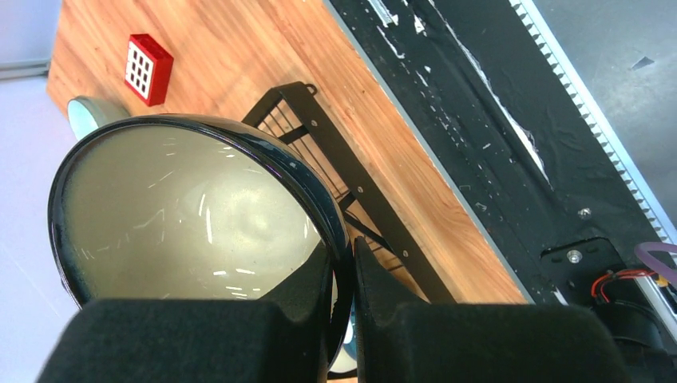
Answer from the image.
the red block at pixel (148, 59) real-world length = 10.3 cm
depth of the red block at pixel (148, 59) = 53.7 cm
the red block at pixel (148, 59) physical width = 7.4 cm
